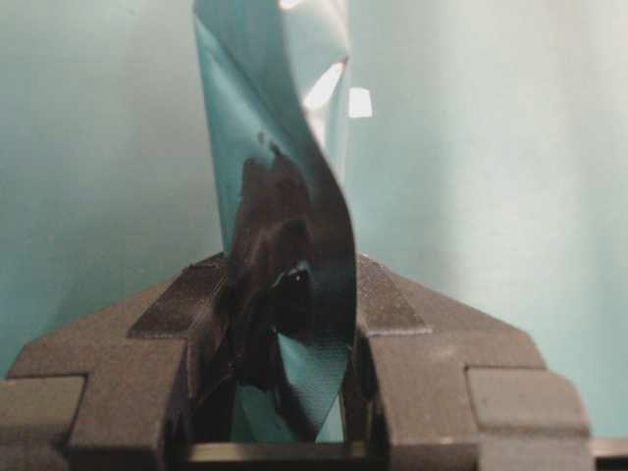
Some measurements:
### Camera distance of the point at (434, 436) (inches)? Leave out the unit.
3.2

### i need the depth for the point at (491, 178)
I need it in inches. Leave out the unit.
7.1

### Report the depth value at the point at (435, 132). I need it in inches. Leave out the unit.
7.1

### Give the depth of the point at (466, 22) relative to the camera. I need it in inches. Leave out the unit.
7.5

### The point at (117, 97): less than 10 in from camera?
yep

